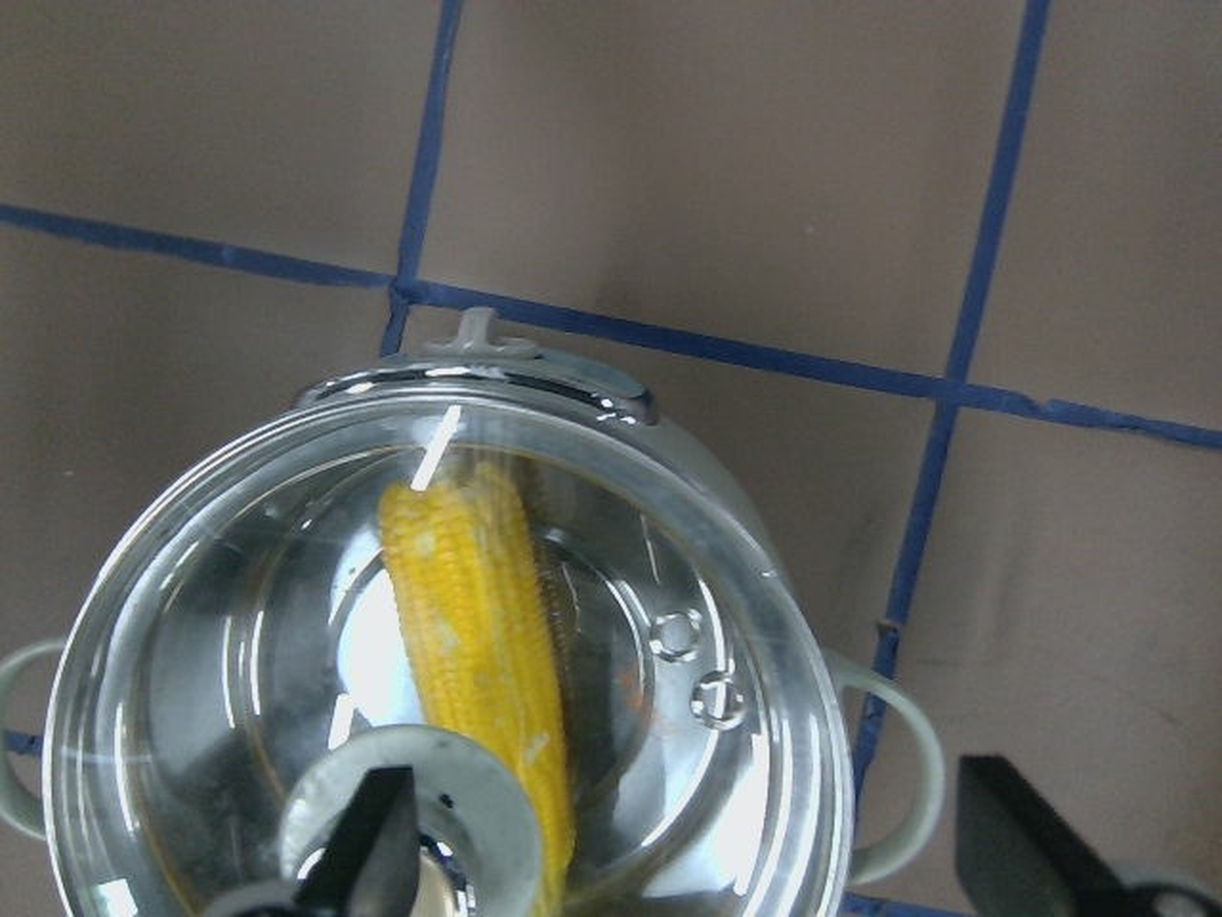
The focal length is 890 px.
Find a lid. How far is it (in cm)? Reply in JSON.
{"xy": [451, 577], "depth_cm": 30.2}
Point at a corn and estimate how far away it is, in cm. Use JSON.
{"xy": [455, 539], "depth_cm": 30.1}
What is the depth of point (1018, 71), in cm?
36.7
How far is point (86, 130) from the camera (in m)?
0.382
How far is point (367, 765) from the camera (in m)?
0.229
